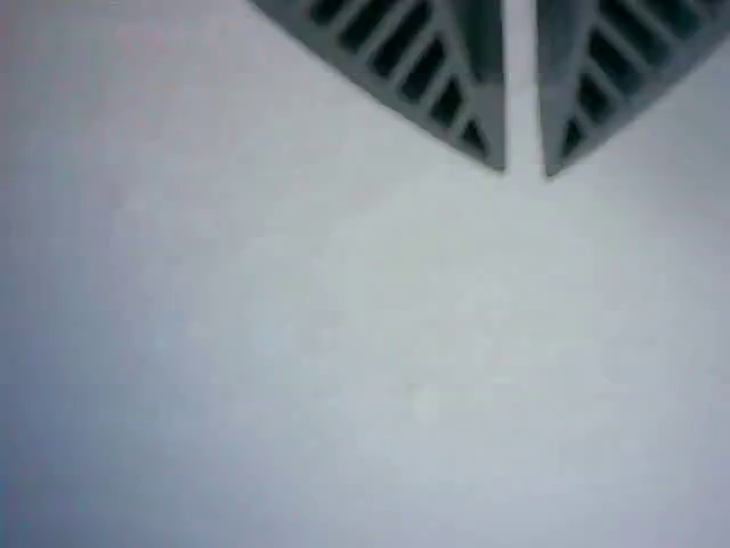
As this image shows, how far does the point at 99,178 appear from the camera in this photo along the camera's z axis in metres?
0.179

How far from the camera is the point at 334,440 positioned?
16.0 centimetres

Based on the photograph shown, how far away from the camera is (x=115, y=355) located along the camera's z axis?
0.159m

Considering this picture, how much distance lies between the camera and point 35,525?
13.9cm

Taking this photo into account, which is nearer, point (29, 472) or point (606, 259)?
point (29, 472)

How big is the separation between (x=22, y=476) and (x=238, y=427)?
5.9cm

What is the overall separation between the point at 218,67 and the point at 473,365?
0.149m

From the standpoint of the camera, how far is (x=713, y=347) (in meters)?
0.193

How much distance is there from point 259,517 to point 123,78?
16.1 cm

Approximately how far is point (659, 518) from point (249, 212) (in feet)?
0.555

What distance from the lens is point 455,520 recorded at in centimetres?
15.7

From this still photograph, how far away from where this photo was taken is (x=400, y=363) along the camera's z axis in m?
0.172

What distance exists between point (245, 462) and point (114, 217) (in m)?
0.091

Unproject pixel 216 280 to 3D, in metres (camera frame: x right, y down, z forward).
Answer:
(-0.045, 0.004, 0.173)

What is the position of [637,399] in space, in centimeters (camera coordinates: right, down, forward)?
(9.8, 4.6, 18.0)

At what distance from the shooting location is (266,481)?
153mm

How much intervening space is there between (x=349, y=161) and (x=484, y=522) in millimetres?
131

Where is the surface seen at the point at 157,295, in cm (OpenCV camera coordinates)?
(-6.3, 0.9, 16.8)

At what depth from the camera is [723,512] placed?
0.559ft
